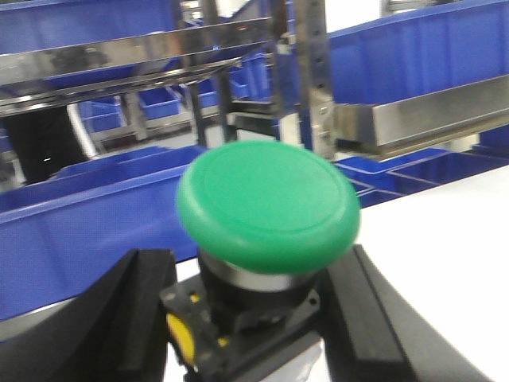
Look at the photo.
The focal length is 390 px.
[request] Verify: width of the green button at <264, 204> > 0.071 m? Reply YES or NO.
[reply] NO.
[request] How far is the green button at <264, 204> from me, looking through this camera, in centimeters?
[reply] Approximately 7.4 cm.
